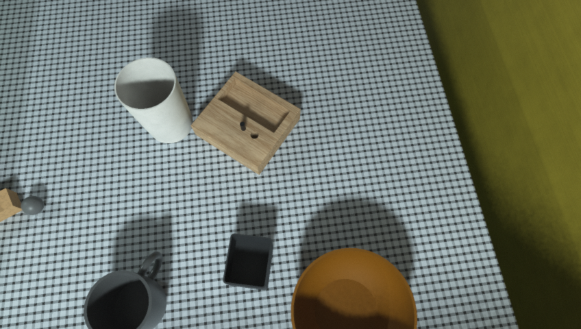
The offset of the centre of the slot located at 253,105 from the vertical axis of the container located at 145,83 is 14.1 cm.
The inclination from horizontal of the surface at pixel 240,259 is 0°.
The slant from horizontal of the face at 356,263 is 59°.
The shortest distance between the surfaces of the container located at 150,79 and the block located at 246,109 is 0.9 cm.
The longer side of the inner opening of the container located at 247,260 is 6.3 cm.
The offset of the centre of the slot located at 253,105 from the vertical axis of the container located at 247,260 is 24.2 cm.
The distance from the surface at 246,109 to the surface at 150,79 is 15.3 cm.
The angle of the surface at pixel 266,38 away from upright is 90°.
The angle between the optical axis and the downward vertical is 21°.
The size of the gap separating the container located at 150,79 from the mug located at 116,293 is 17.7 cm.
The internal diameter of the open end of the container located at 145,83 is 7.9 cm.
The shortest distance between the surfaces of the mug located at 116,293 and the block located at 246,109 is 17.5 cm.
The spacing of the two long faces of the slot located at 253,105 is 4.6 cm.
